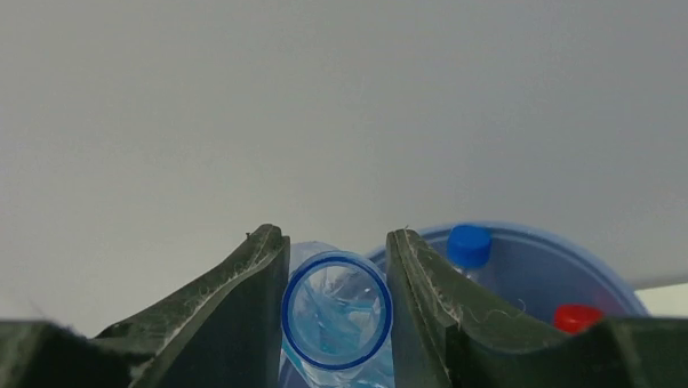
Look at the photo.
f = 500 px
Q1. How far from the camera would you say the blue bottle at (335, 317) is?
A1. 131 millimetres.

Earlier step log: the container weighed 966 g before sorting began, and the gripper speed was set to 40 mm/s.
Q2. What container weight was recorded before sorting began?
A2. 966 g

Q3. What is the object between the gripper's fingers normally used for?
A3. It is normally used for holding a drink or another liquid.

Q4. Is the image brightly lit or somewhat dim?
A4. Somewhat dim

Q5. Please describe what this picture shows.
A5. A gripper with two dark fingers holds a clear plastic bottle with a blue rim in front of a blue bin containing items with blue and red caps, against a plain grey wall.

